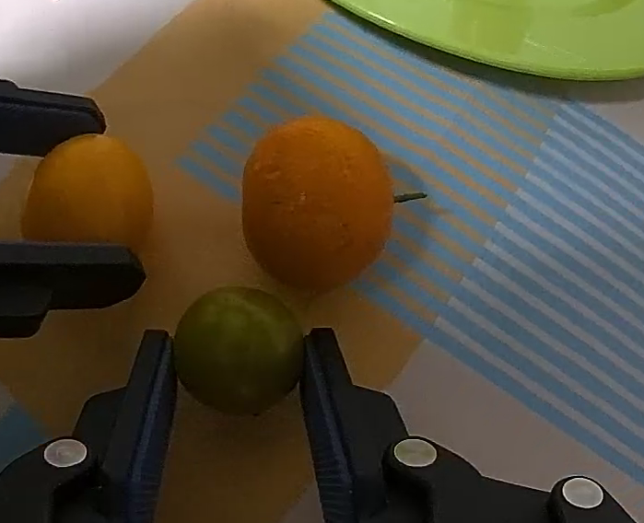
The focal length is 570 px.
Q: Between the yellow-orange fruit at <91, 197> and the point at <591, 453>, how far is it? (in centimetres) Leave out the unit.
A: 14.1
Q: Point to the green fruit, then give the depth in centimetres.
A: <238, 349>, 10.9cm
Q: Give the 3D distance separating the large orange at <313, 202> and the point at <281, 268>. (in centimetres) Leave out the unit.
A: 1.8
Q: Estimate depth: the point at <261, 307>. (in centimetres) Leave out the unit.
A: 11.4
